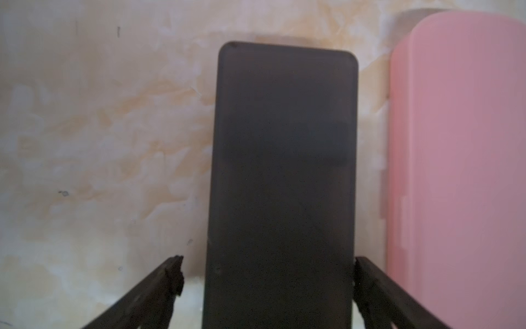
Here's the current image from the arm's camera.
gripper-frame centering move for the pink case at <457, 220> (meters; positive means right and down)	0.099, -0.020
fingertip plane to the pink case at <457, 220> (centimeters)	1.0
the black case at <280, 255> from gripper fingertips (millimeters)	18
